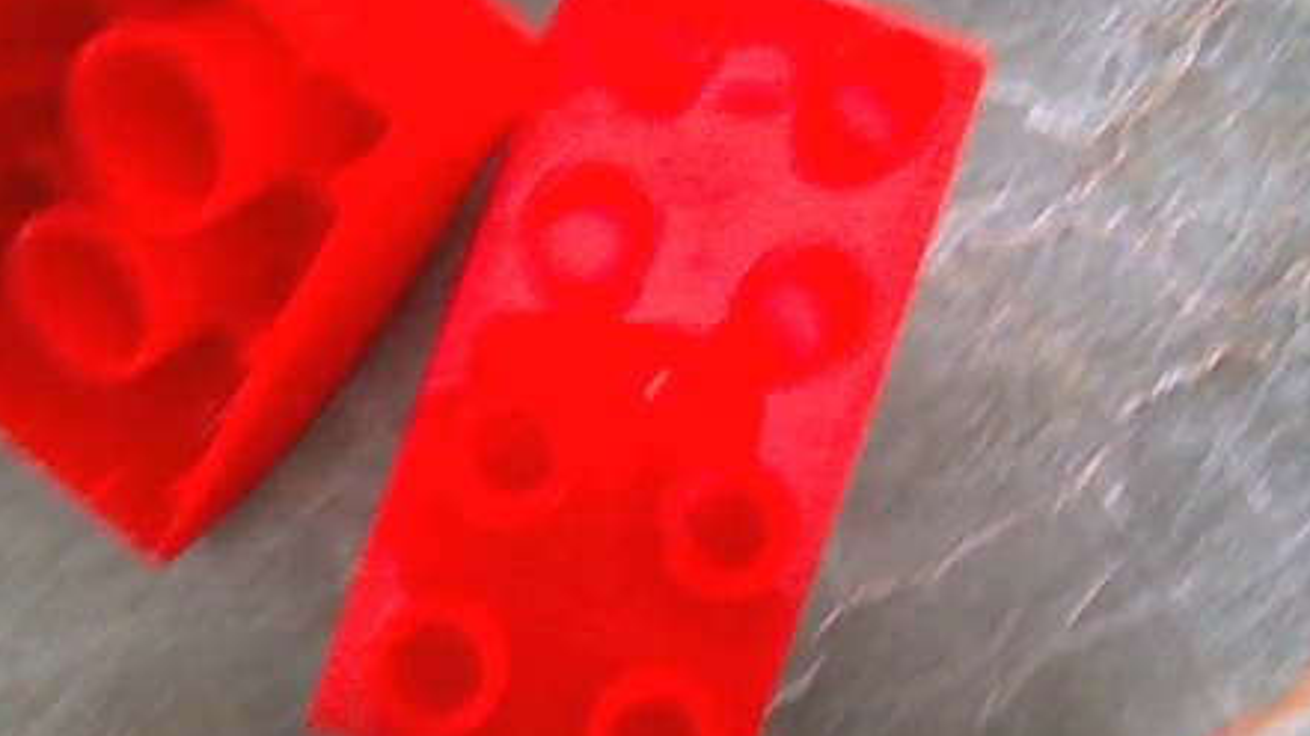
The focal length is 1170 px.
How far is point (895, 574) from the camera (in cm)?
10.6
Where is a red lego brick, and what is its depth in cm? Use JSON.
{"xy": [577, 600], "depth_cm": 8.4}
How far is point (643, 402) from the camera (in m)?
0.082
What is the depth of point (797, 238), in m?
0.083
